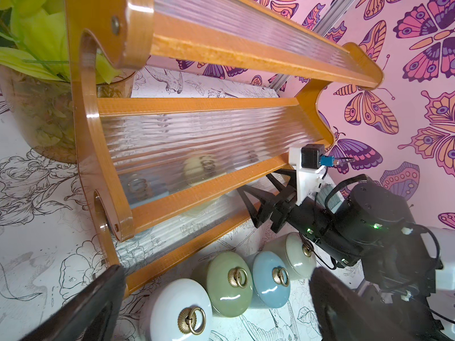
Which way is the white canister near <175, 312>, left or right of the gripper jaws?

left

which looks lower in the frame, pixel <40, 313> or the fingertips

pixel <40, 313>

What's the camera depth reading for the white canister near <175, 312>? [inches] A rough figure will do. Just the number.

8

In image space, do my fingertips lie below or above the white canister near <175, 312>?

above

